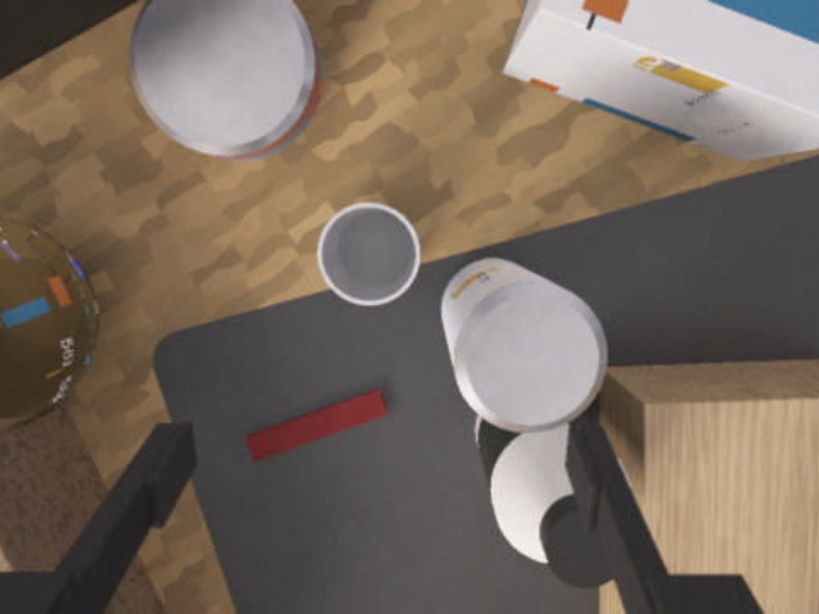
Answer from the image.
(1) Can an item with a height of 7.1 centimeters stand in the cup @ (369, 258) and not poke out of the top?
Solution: no
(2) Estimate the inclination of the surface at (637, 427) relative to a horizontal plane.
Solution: approximately 89°
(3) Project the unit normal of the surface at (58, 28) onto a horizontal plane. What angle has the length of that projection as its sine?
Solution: approximately 90°
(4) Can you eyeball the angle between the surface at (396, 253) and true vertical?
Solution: approximately 90°
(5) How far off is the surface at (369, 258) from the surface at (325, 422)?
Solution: approximately 9.1 centimeters
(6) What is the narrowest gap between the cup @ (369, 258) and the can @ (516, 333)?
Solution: approximately 1.9 centimeters
